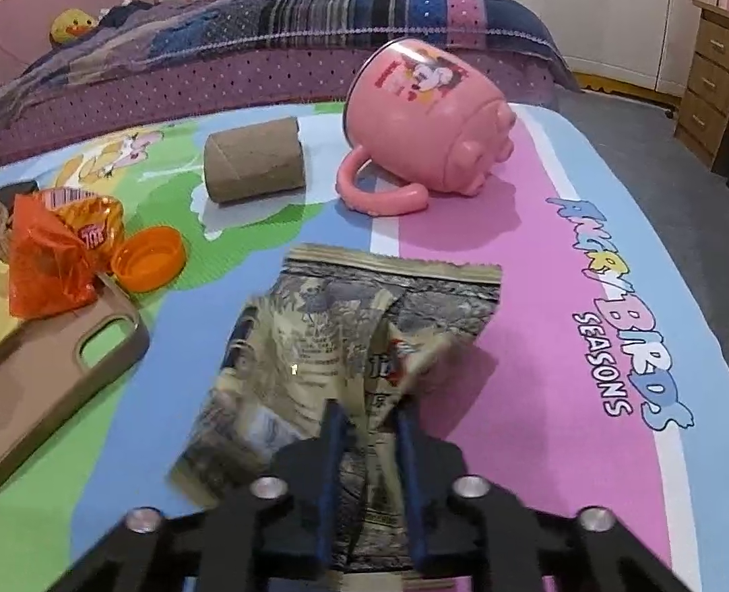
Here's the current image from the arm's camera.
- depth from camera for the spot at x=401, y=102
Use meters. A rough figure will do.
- 0.18 m
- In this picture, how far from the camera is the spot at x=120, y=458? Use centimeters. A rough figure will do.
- 12 cm
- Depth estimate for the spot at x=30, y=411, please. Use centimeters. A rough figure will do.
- 13 cm
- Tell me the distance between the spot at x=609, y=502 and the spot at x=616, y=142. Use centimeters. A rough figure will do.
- 177 cm
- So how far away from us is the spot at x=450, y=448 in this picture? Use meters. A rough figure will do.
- 0.09 m
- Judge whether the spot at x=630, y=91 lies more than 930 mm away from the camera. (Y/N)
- Y
